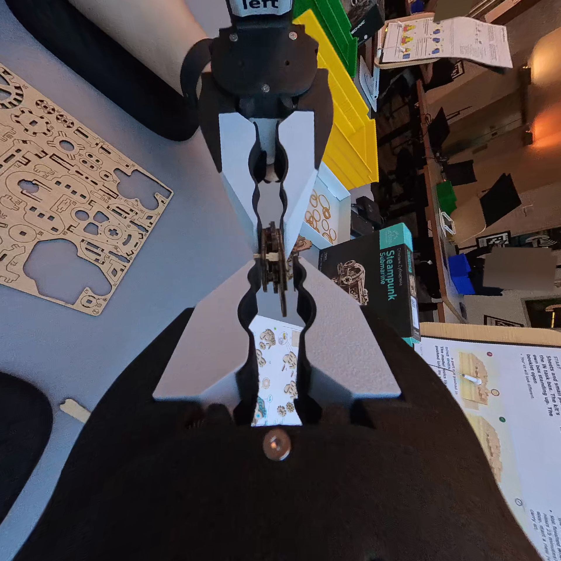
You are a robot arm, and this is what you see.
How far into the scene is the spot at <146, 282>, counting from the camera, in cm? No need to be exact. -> 25 cm.
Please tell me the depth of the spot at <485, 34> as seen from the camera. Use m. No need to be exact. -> 0.87 m.
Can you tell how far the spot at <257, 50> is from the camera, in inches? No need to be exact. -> 6 in.
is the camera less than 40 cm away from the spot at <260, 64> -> Yes.
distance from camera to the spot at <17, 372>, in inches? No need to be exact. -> 7 in.
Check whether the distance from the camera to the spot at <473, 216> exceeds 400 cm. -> No.
